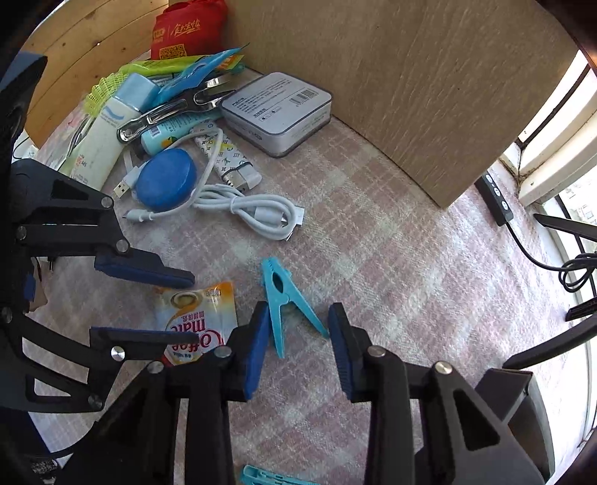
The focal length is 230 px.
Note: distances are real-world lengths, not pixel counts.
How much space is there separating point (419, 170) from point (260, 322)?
14.4cm

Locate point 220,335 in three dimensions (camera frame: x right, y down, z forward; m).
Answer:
(-0.044, 0.049, 0.117)

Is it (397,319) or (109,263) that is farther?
(397,319)

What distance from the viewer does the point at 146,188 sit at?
135mm

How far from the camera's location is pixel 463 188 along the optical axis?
12.1cm

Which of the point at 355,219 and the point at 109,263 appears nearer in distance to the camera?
the point at 109,263

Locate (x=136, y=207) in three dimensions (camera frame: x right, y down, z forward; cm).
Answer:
(-12.7, -3.2, 14.4)

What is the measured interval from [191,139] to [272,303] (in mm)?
146

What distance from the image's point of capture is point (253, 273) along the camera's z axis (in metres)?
0.133

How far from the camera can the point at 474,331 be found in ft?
0.399

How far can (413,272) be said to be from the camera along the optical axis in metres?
0.133

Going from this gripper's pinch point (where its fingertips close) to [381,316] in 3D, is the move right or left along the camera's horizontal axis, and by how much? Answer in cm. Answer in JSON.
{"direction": "right", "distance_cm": 4.7}

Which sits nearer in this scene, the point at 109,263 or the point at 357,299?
the point at 109,263

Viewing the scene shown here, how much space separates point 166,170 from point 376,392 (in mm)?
176

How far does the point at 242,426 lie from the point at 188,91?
23.8 cm

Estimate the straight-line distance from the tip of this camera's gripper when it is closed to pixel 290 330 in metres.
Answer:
0.013

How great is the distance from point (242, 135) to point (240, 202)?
0.067m

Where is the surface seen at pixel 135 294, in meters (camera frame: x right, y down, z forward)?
(-0.113, 0.032, 0.127)

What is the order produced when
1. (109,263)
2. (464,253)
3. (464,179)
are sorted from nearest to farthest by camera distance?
(109,263)
(464,179)
(464,253)

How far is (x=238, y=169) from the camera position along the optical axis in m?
0.142

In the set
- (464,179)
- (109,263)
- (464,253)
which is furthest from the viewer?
(464,253)

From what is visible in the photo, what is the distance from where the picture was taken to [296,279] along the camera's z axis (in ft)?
0.432

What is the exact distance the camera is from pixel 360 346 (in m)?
0.084

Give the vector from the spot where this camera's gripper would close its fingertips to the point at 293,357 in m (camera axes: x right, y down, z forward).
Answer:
(-0.004, 0.025, -0.010)

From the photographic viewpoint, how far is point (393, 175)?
15.4 centimetres

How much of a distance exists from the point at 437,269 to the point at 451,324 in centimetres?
3.9

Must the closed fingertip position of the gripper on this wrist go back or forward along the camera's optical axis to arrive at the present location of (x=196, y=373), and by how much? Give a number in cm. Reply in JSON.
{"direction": "back", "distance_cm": 6.5}
